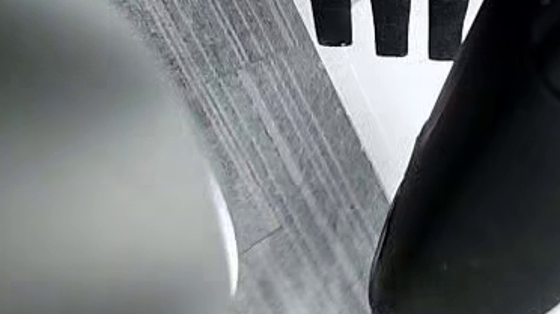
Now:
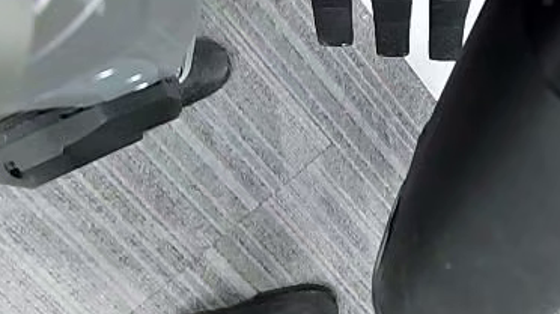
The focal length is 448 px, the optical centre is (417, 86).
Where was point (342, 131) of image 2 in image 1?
[294, 216]
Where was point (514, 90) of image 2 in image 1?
on the gripper
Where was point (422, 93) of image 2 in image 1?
[376, 189]
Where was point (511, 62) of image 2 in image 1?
on the gripper
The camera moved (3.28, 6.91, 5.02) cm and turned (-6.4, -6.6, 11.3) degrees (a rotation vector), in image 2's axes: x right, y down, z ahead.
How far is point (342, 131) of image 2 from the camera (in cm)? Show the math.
Match in image 1: (294, 216)
Lens distortion: small
Corrected for the turn = (294, 216) rotated by (6.4, 6.6, -11.3) degrees = (372, 177)
Parallax in y = 177 - 131 = 46 px
Pixels from centre = 177 - 86 = 91 px
Depth = (focal length * move down - pixels from centre * move ahead) / parallax = (448 * 6.91 - 91 * 5.02) / 46 = (3095.68 - 456.82) / 46 = 2638.86 / 46 = 57.4 cm
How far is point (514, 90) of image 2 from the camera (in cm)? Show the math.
Match in image 1: it moves with the camera, so can't triangulate
Depth by eye: about 4.3 cm
